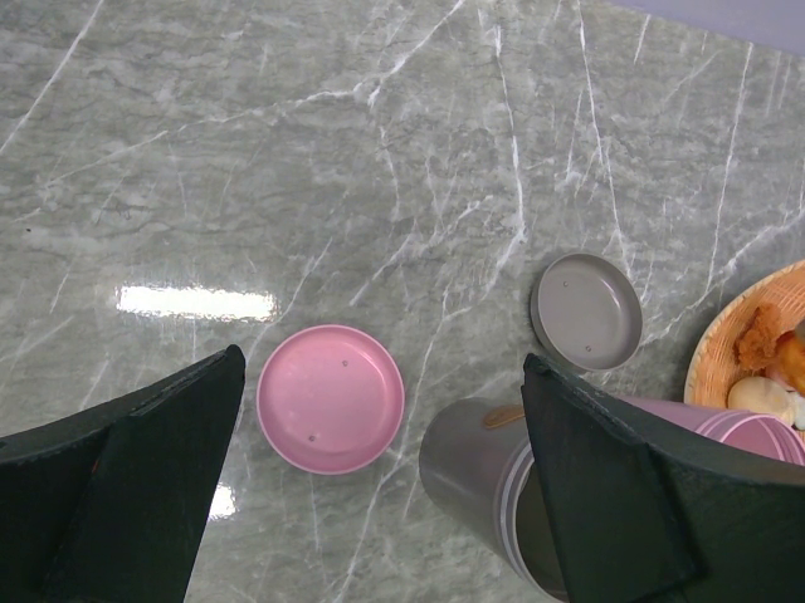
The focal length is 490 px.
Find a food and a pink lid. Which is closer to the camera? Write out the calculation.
Food: pixel (756, 346), depth ≈ 49.2 cm
Pink lid: pixel (331, 395), depth ≈ 39.1 cm
Depths: 39.1 < 49.2
Answer: pink lid
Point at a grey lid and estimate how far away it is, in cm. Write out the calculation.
Pixel: (585, 304)
Edges: (540, 280), (637, 345)
Size in the image = √((637 − 540)² + (345 − 280)²) = 117 px
Actual size ≈ 10.9 cm
Distance from the camera = focal length × actual size ÷ size in the image = 490 × 10.9 ÷ 117 = 45.6 cm
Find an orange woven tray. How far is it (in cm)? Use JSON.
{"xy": [713, 371], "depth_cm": 50.2}
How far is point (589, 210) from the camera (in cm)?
48.9
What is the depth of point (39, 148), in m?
0.353
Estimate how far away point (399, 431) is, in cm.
41.5
